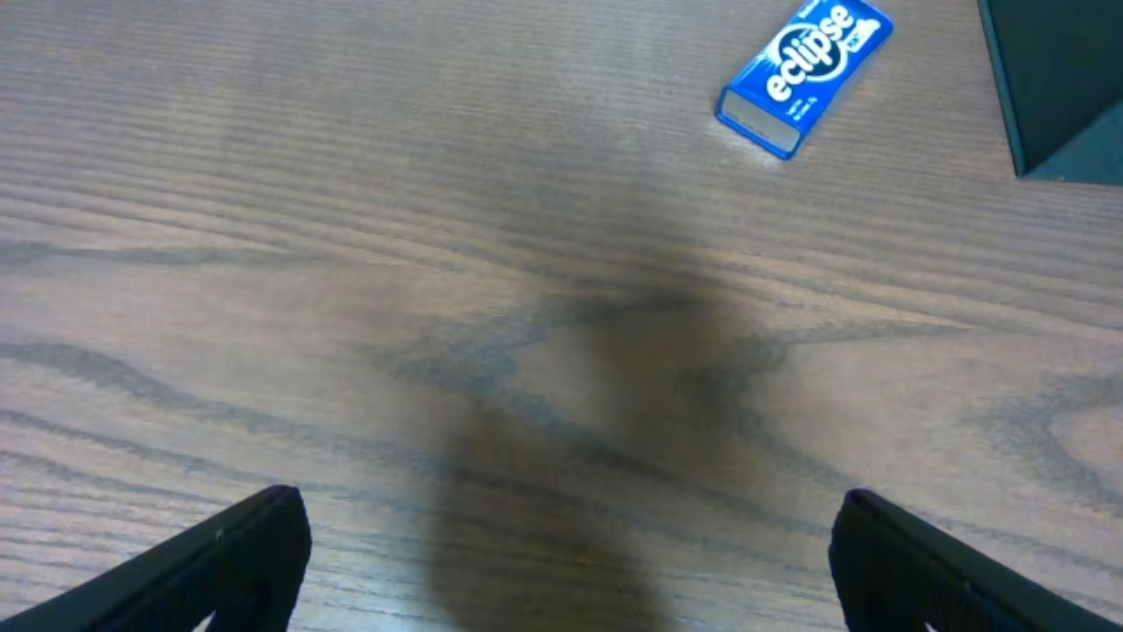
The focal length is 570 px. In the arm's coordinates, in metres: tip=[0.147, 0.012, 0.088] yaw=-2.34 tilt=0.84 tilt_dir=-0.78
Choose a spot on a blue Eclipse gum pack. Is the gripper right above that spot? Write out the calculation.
Blue Eclipse gum pack: at (774, 102)
Where the gripper would land: (561, 532)
Error right in the picture ≈ 0.084 m
Error up in the picture ≈ 0.159 m
Picture right, in the arm's axes = (cos(yaw), sin(yaw)) = (cos(-2.34), sin(-2.34)) = (-0.696, -0.718)
Picture up, in the arm's axes = (-sin(yaw), cos(yaw)) = (0.718, -0.696)
Move = error right × picture right + error up × picture up = 0.084 × (-0.696, -0.718) + 0.159 × (0.718, -0.696) = (0.056, -0.171) m
Goal = tip + move = (0.147, 0.012) + (0.056, -0.171) = (0.203, -0.159) m
Length of the move = √(0.056² + (-0.171)²) = 0.180 m
Lined up (within 0.02 m)? 0.180 ≥ 0.02, so no
